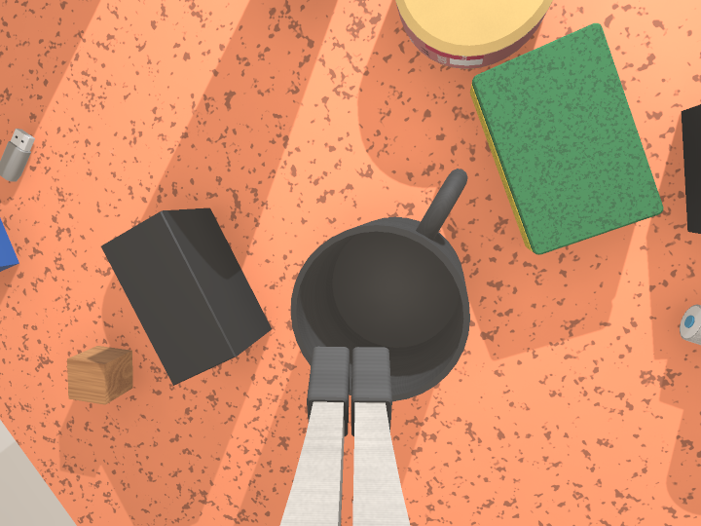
| camera-to-sponge at (x=566, y=141) distance (millimetres) | 245 |
| camera-to-box at (x=187, y=290) distance (millimetres) | 271 |
| camera-to-spot at pixel (x=458, y=53) distance (millimetres) | 249 |
| camera-to-cube at (x=99, y=374) distance (millimetres) | 326 |
| camera-to-mug at (x=389, y=295) distance (millimetres) | 303 |
| camera-to-plug at (x=16, y=155) distance (millimetres) | 337 |
| lens-to-spot at pixel (x=447, y=11) distance (millimetres) | 244 |
| foreground pick, the spot at pixel (x=601, y=451) vs the spot at pixel (x=118, y=299) | spot at pixel (x=601, y=451) |
